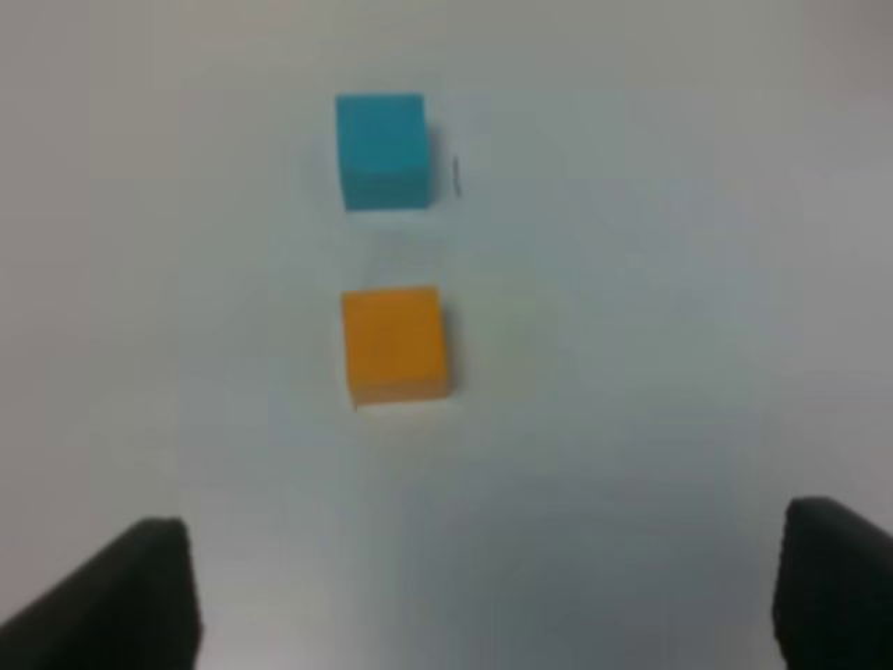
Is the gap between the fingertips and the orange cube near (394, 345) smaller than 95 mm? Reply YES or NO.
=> NO
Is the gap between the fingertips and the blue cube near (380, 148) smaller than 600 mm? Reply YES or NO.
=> YES
